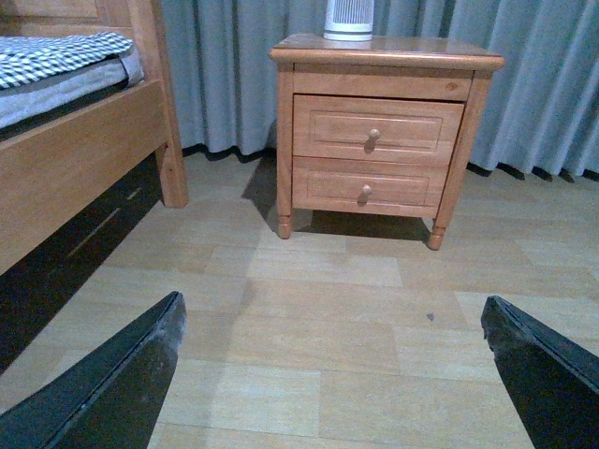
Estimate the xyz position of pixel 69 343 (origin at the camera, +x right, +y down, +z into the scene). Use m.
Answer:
(-0.442, 0.220, 0.714)

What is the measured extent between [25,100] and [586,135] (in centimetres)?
158.4

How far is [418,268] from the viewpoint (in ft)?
3.07

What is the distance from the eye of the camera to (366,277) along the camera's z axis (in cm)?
90.7

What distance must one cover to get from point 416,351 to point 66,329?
69.5 cm

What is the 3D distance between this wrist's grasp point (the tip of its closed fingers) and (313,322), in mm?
698

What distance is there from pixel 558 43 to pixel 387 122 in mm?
749

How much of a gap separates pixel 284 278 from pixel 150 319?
0.82 metres

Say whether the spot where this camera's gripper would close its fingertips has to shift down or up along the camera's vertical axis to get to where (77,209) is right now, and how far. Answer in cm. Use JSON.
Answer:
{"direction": "up", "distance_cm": 5.8}

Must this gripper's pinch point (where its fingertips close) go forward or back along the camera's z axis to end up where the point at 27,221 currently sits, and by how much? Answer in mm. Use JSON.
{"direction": "forward", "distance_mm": 450}

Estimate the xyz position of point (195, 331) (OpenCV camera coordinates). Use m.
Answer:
(-0.209, 0.205, 0.750)

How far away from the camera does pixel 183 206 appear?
46.72 inches

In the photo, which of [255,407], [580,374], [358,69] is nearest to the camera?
[580,374]

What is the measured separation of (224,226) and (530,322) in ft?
3.41

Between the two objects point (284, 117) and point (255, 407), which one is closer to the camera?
point (255, 407)

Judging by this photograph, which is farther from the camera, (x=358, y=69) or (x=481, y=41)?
(x=481, y=41)

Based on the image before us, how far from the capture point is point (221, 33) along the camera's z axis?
45.64 inches

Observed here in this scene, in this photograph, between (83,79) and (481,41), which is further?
(481,41)

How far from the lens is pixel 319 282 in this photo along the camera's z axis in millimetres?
884

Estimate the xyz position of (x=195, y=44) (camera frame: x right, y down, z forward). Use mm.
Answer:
(-334, -595, 1190)

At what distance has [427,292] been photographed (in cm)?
86.5

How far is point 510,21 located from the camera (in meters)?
1.07

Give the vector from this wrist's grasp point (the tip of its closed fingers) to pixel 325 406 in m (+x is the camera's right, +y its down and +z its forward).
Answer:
(0.035, 0.273, 0.517)

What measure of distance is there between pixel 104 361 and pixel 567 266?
45.35 inches

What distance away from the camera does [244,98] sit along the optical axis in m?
1.24

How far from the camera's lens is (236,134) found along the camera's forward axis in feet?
4.41

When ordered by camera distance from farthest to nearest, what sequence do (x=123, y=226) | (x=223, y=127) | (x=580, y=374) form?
(x=223, y=127) → (x=123, y=226) → (x=580, y=374)
